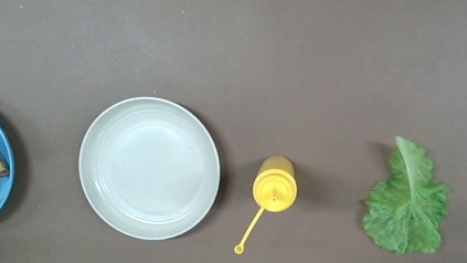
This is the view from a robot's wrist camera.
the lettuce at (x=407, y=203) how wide The width across the lettuce at (x=407, y=203) works out to 106 mm.
